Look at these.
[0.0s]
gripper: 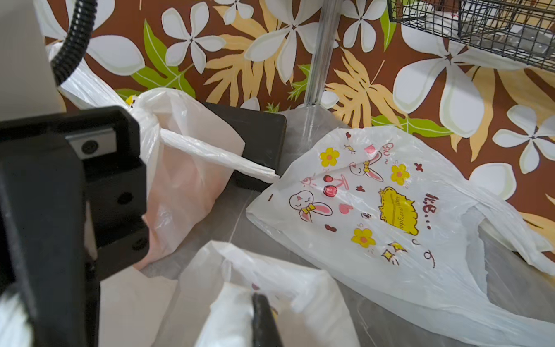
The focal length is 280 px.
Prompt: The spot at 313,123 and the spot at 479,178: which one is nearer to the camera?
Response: The spot at 479,178

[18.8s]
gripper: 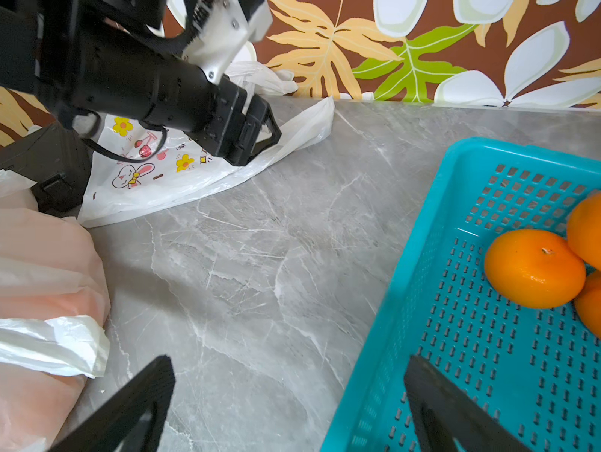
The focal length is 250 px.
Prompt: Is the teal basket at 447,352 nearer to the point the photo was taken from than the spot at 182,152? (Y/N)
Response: Y

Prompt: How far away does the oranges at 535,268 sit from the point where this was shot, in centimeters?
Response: About 25.1 cm

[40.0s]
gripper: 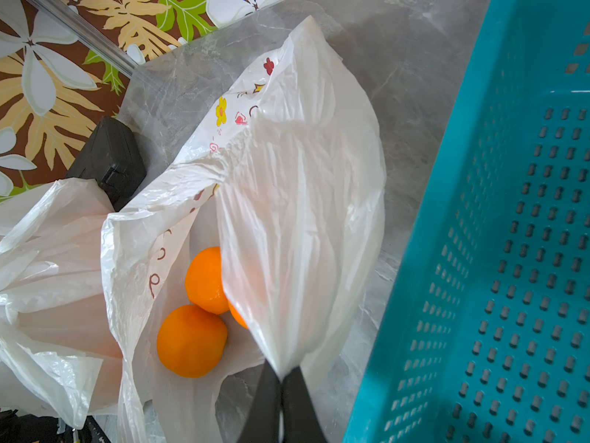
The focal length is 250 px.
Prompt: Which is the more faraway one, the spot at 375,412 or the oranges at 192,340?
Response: The oranges at 192,340

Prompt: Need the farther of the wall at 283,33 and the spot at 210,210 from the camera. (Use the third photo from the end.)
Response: The wall at 283,33

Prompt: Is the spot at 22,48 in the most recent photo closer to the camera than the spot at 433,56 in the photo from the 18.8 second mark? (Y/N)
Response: N

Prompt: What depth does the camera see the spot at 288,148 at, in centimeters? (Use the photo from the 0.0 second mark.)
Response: About 63.7 cm

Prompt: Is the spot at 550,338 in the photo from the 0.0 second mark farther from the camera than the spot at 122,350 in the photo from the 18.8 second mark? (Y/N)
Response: Y

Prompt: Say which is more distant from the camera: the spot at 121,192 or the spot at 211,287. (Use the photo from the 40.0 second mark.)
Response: The spot at 121,192

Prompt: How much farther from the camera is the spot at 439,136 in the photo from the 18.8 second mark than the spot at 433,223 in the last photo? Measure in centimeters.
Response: 28.9 cm

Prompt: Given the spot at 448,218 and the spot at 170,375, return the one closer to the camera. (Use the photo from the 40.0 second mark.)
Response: The spot at 448,218

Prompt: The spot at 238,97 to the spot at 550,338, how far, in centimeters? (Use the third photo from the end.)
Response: About 67.0 cm

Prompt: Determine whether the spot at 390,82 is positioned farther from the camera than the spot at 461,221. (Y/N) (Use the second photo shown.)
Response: Y

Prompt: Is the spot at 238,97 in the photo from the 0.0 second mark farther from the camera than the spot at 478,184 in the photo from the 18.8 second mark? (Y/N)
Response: Y

